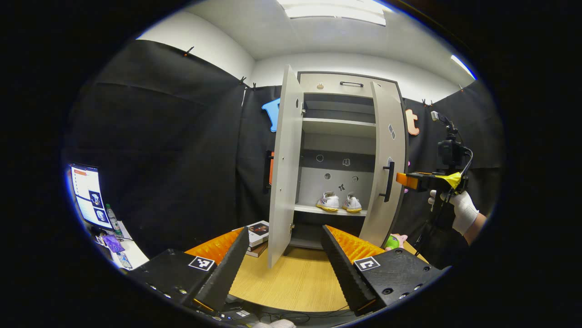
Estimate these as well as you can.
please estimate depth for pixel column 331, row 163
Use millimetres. 856
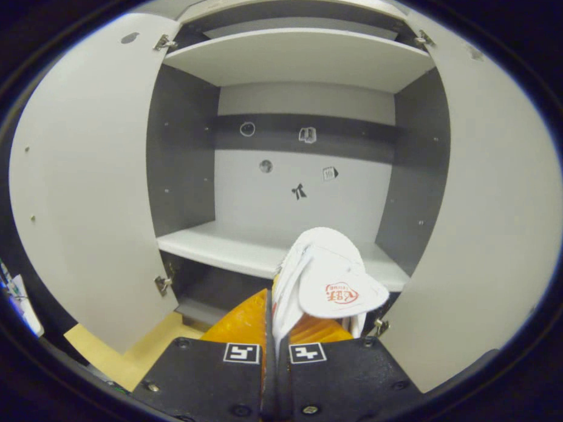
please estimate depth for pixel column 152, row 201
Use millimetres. 315
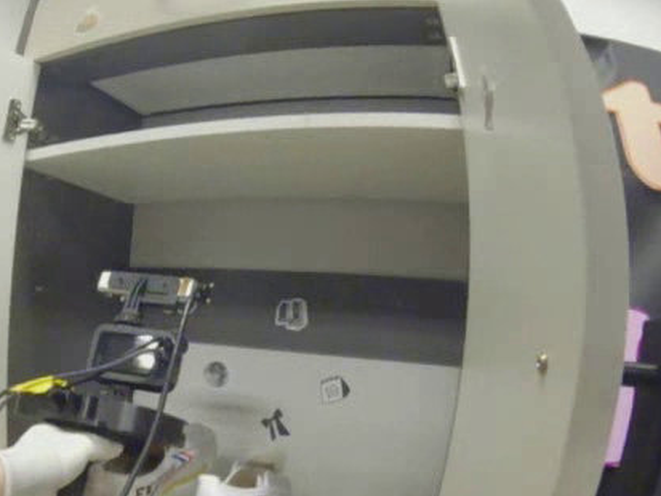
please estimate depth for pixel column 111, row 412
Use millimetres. 307
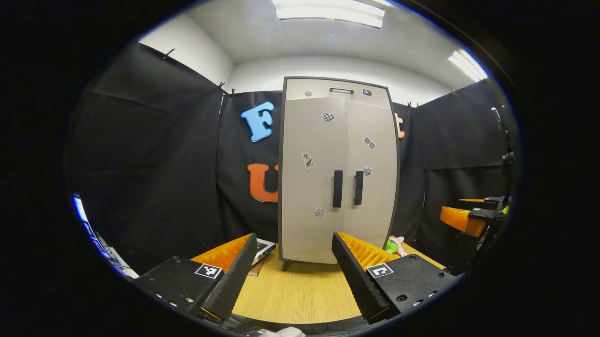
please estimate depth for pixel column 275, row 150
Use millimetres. 1063
